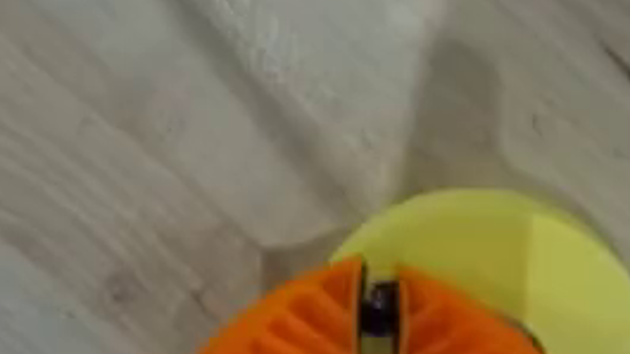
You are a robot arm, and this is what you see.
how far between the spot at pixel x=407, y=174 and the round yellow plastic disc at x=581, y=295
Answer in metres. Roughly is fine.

0.05 metres

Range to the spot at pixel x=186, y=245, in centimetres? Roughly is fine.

23 centimetres

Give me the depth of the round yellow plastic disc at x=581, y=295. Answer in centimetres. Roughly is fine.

21 centimetres

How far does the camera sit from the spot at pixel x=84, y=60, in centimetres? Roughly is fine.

22 centimetres

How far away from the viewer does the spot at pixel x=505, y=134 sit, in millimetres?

212 millimetres

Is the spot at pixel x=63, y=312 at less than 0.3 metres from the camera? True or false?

true

